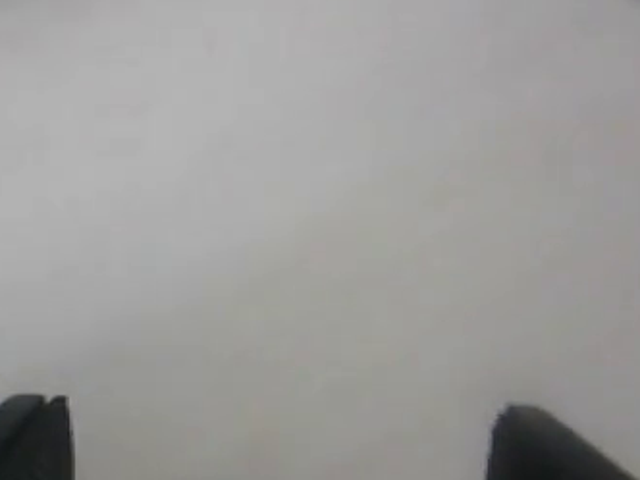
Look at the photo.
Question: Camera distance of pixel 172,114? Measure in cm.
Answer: 23.9 centimetres.

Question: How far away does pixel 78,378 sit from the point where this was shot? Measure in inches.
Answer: 8.6 inches.

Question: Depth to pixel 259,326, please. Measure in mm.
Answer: 243 millimetres.

